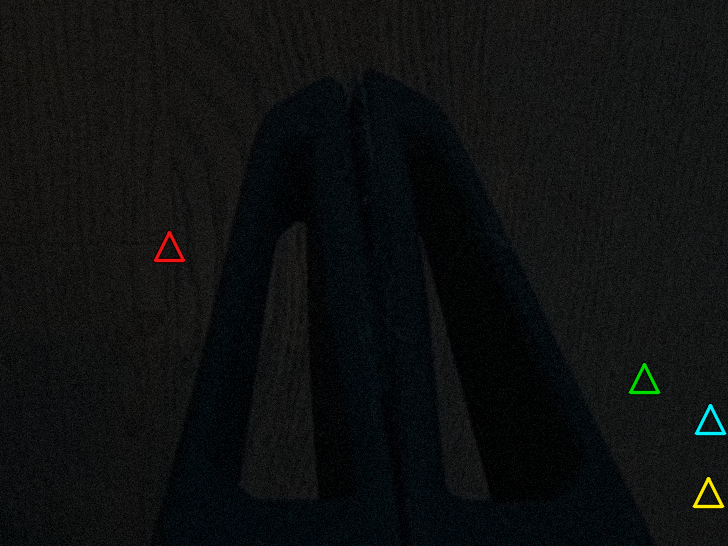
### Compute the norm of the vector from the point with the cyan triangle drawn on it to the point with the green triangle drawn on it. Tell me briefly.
~1.4 in

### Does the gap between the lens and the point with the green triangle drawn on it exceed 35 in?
no

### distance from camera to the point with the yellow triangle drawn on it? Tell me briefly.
22.1 in from the camera.

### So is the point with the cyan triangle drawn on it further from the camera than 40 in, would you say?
no

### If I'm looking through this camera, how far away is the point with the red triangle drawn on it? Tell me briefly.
Estimated at 19.5 in.

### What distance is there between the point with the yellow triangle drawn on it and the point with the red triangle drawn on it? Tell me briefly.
It comes to 10.4 in.

